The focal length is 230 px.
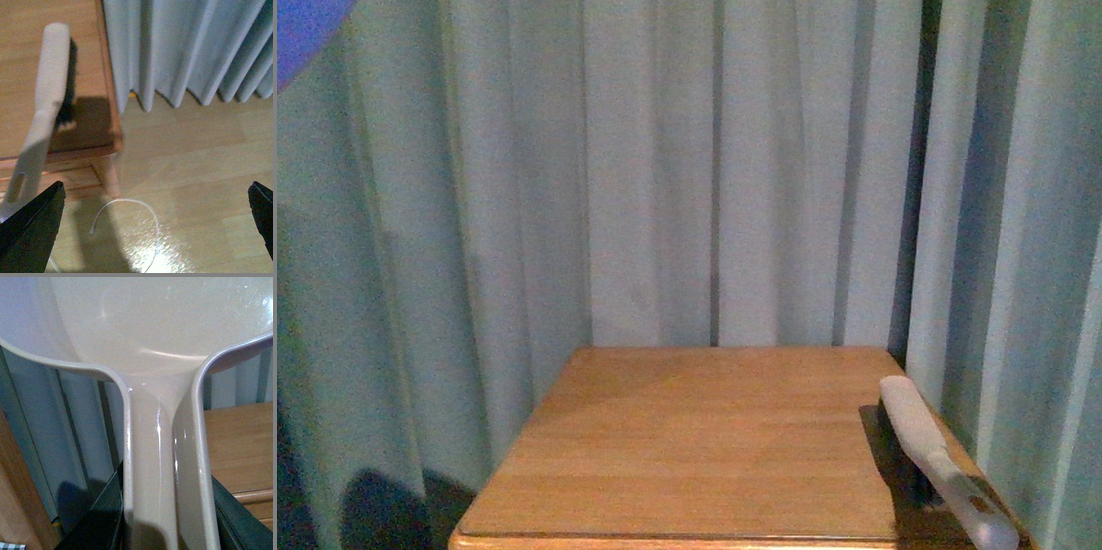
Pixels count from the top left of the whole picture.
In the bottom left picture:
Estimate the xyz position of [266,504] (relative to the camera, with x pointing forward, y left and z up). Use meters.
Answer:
(0.452, -0.266, -0.185)

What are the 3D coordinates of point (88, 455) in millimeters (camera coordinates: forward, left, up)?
(846, 179, -158)

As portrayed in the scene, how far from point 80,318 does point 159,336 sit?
66 millimetres

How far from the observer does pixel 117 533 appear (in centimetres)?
6.3

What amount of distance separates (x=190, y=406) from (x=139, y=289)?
135 mm

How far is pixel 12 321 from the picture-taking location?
15.2 cm

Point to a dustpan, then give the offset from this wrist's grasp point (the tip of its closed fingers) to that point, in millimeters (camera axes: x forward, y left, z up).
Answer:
[174, 327], offset (63, -17, 85)

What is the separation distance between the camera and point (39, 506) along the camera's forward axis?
16.99 inches

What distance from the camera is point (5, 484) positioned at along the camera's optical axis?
0.342 m

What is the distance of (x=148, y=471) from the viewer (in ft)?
0.273

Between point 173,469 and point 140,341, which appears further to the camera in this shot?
point 140,341

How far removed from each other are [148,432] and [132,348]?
0.098 meters

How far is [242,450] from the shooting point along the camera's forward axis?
57.3 cm

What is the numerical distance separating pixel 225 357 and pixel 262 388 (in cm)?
82.9

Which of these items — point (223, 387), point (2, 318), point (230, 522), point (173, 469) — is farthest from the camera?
point (223, 387)

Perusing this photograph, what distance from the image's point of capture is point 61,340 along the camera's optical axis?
177 millimetres

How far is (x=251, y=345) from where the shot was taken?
8.0 cm

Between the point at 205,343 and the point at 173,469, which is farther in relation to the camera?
the point at 205,343
